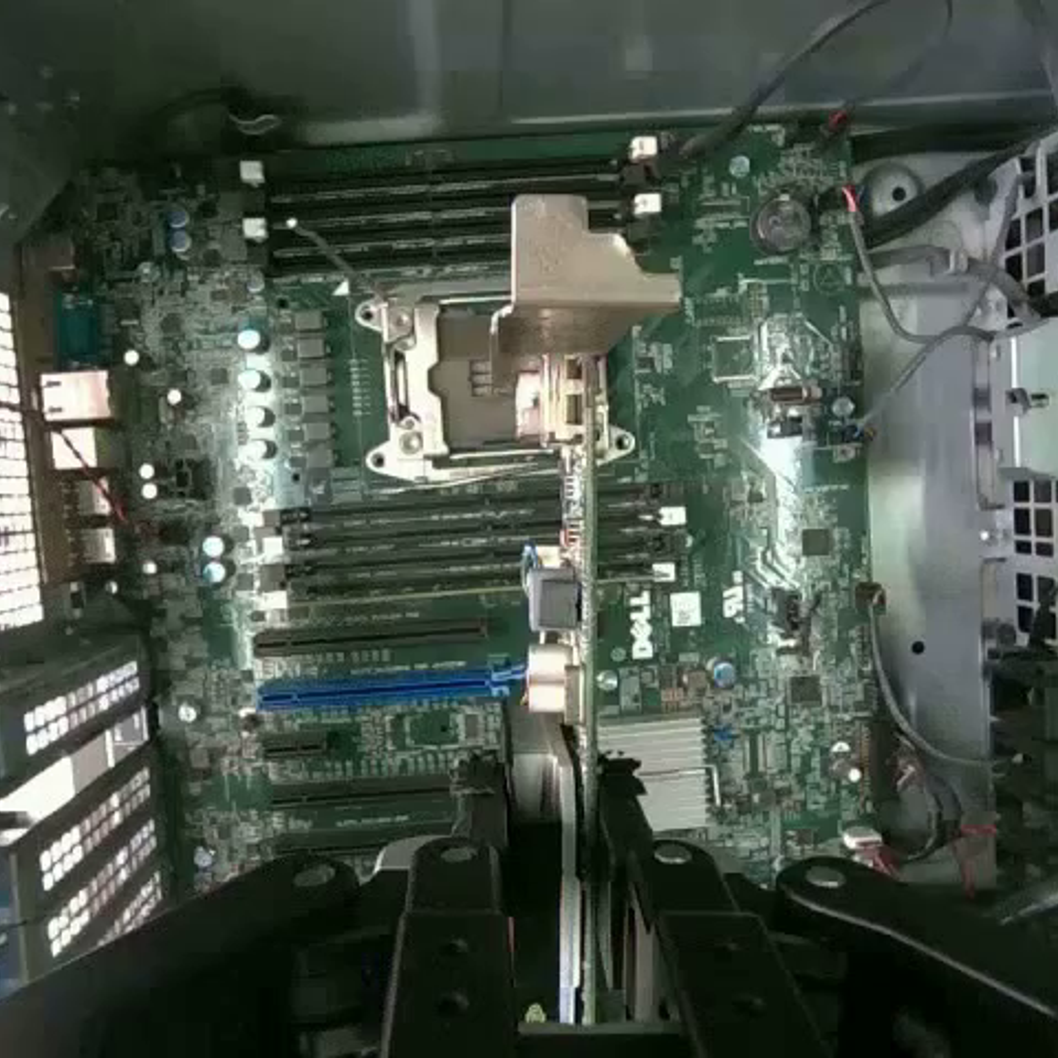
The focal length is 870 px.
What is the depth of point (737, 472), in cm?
33.5
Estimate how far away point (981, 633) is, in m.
0.357
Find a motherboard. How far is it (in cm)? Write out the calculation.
Position in the image: (329, 574)
Edges: (134, 528), (866, 497)
Size in the image = sqrt((866 - 134)**2 + (528 - 497)**2) = 733 px
Actual size ~ 28.1 cm
Depth = focal length * actual size / size in the image = 870 * 28.1 / 733 = 33.4 cm
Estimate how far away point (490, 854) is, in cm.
10.9
